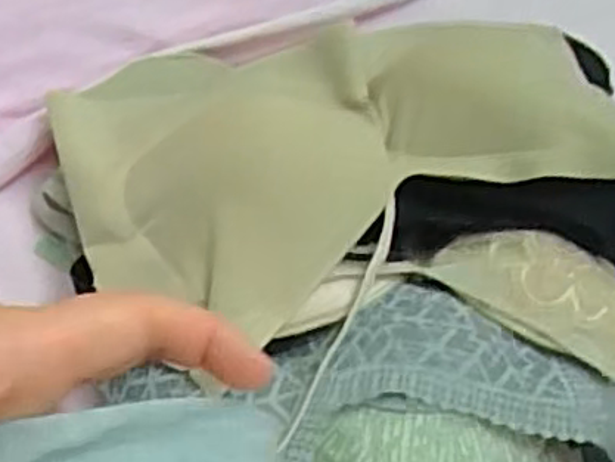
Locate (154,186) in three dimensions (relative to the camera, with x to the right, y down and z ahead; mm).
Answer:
(-81, -23, 471)

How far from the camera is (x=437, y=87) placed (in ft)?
1.64

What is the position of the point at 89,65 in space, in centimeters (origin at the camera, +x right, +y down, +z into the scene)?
(-14.4, -10.9, 58.5)

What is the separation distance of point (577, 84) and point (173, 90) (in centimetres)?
23.3

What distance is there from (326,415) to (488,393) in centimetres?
7.9

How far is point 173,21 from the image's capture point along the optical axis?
61.7 centimetres

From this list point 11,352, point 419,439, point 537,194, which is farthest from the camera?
point 537,194

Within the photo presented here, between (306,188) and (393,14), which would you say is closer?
(306,188)

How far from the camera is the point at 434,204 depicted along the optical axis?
0.47 meters

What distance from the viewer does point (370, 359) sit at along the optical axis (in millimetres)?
422

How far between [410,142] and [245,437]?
0.27 m

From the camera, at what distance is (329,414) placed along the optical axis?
416mm

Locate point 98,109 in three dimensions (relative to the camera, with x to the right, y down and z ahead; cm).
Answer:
(-12.8, -7.4, 54.1)

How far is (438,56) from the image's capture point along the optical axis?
523 mm

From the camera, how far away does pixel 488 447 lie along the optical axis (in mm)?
419

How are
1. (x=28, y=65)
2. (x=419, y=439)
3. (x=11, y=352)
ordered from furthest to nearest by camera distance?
(x=28, y=65), (x=419, y=439), (x=11, y=352)

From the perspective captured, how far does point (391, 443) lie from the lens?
0.40 m

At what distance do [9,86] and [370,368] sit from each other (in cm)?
31.2

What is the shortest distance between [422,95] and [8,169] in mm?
262

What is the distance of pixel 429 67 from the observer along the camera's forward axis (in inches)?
20.18

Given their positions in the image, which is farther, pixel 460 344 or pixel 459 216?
pixel 459 216

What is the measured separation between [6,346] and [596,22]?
0.64 metres

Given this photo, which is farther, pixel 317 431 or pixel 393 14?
pixel 393 14
